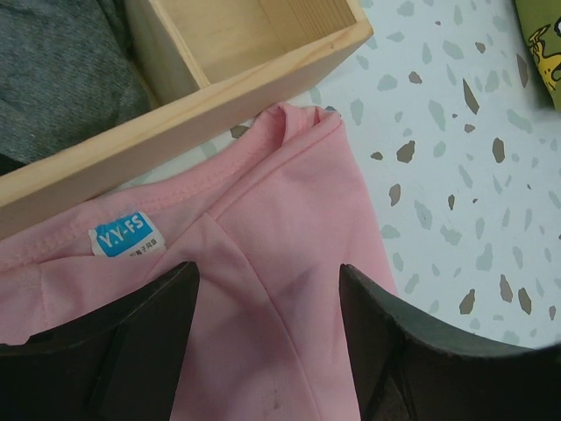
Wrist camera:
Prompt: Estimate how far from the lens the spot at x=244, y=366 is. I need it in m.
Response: 0.150 meters

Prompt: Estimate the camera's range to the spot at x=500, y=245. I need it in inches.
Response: 9.5 inches

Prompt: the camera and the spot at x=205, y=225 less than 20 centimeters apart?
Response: yes

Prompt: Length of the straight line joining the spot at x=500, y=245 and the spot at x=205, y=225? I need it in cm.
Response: 21.0 centimeters

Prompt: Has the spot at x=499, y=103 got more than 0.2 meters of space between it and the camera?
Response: yes

